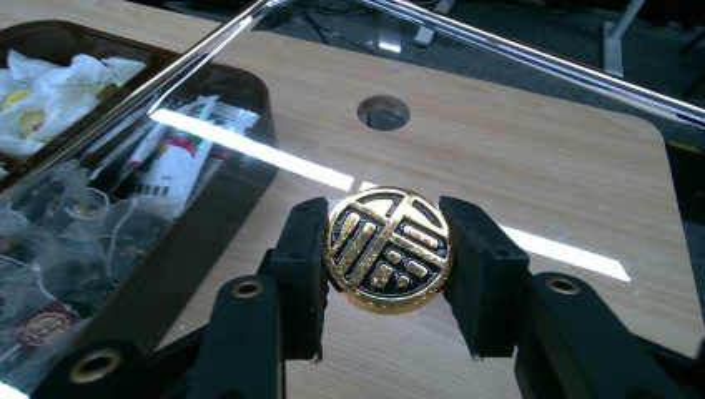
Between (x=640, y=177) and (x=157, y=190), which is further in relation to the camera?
(x=640, y=177)

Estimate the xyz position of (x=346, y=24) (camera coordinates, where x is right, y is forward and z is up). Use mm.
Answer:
(-24, 1665, 810)

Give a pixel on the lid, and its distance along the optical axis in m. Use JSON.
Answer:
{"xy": [192, 142], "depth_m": 0.247}

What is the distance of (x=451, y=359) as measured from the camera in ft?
0.71

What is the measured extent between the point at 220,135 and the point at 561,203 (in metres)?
0.26

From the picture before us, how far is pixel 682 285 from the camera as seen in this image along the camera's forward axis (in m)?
0.25

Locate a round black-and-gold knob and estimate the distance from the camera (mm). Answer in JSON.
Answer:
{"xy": [388, 250], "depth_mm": 89}

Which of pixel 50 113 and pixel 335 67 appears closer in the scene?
pixel 50 113

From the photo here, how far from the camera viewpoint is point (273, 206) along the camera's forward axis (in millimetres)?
277

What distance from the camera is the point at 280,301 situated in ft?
0.23

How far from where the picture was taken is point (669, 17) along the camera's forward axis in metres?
1.70

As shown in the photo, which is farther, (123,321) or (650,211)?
(650,211)

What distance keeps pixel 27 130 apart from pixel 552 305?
0.34m

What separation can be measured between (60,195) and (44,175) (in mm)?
20

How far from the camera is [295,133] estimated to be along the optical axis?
1.062 feet

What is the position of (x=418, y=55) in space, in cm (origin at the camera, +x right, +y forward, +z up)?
(28.3, 153.9, 61.3)

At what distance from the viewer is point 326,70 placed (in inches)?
14.96

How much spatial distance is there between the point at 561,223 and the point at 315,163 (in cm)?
19.8

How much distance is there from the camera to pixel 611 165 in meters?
0.31
